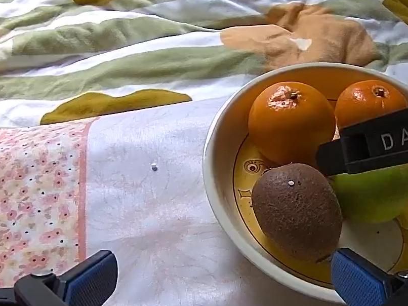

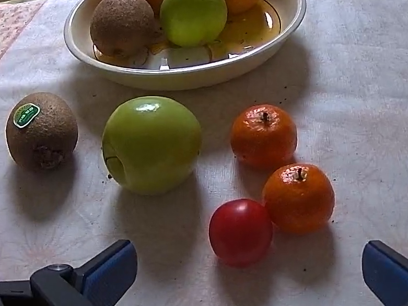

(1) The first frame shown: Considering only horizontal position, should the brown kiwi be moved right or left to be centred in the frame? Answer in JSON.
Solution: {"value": "left"}
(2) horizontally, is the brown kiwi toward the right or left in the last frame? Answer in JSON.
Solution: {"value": "left"}
